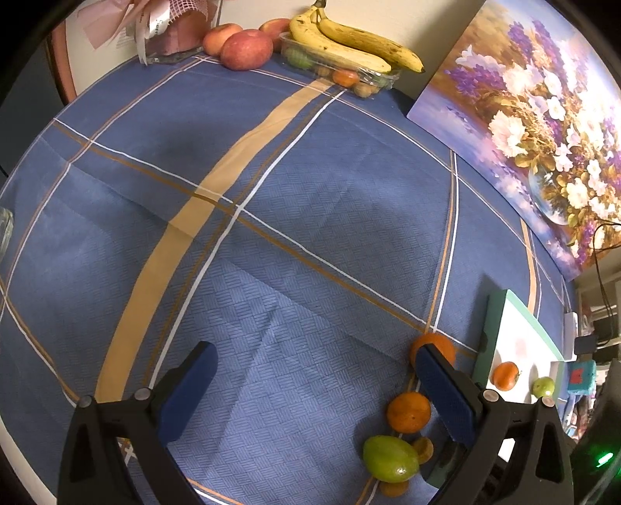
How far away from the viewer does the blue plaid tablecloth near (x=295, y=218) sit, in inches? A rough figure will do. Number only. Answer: 7
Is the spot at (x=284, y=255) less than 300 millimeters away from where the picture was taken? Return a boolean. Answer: True
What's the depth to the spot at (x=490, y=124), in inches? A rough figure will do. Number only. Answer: 9
